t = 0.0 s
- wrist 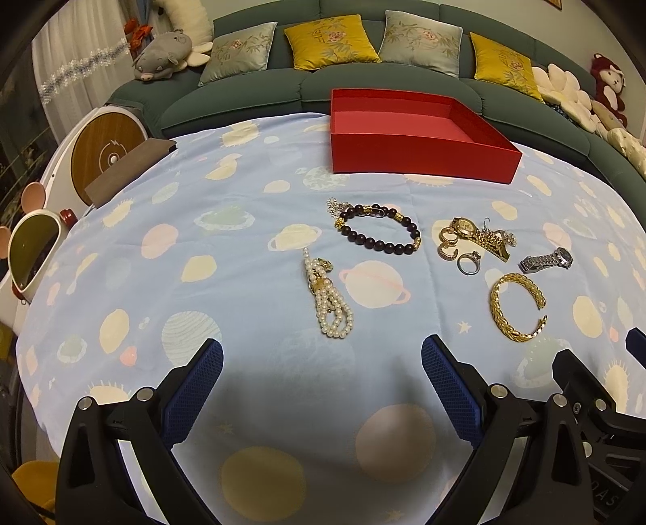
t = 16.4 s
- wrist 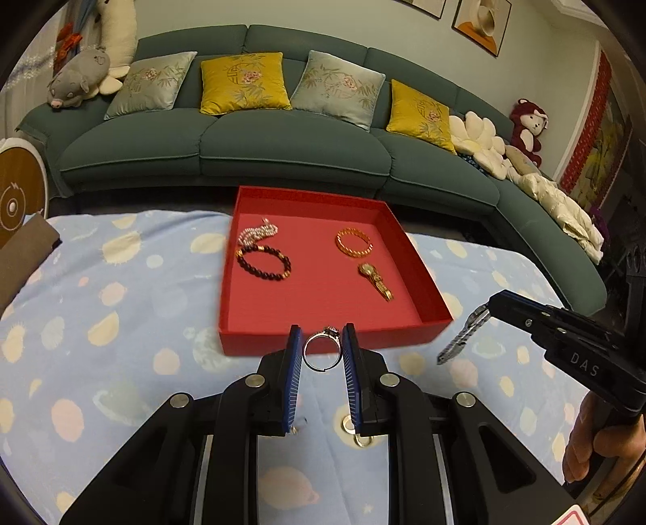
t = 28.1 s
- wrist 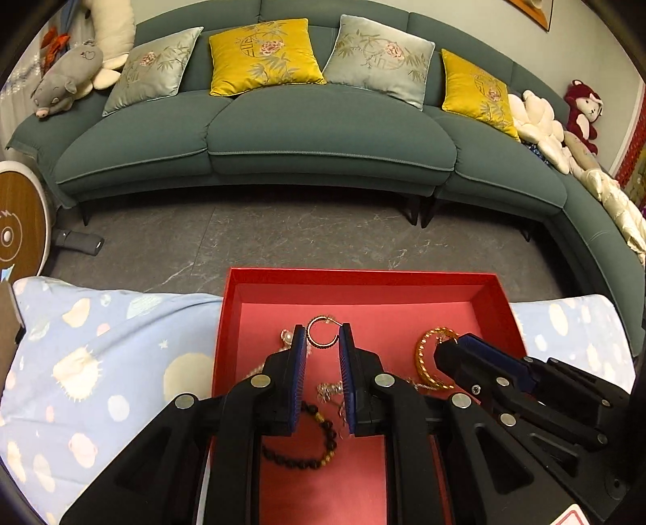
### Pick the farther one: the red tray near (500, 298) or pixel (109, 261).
pixel (109, 261)

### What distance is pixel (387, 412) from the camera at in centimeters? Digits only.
6.7

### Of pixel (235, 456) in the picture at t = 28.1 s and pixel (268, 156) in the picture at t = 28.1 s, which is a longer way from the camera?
pixel (268, 156) in the picture at t = 28.1 s

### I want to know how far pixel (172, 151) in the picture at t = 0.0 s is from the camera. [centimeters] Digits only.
39.3

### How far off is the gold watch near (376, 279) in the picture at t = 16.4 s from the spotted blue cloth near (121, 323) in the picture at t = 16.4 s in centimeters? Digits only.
31.3

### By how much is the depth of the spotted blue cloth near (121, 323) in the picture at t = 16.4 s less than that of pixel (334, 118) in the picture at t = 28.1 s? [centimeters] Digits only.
37.9

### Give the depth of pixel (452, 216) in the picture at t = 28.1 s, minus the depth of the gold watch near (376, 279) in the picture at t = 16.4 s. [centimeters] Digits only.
65.0

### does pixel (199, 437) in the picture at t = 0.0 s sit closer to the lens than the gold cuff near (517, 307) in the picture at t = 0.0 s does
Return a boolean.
True

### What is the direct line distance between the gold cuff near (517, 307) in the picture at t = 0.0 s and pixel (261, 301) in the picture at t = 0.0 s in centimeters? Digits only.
19.8

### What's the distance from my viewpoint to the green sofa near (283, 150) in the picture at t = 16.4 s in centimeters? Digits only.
76.4

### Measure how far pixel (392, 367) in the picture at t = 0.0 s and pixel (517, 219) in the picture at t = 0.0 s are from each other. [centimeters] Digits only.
21.7

